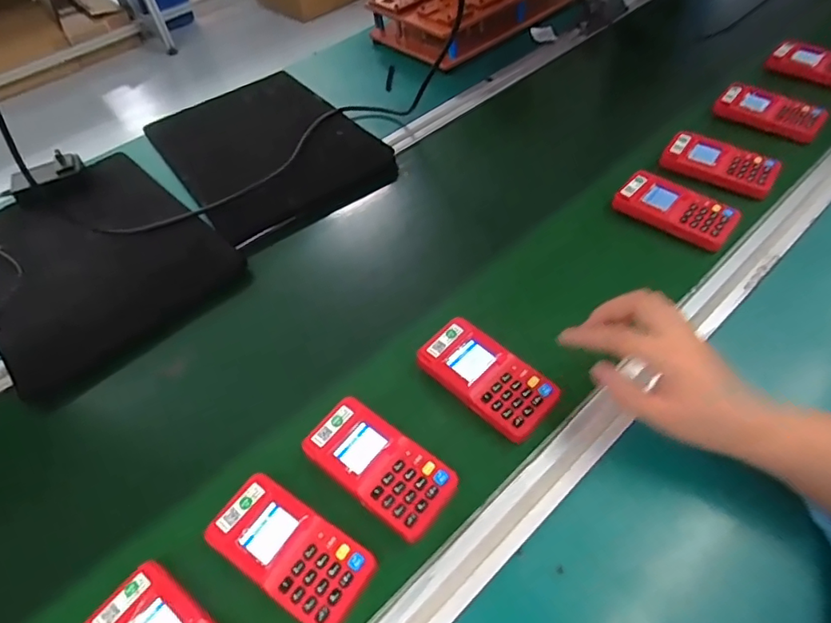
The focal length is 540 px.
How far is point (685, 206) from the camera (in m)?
0.580
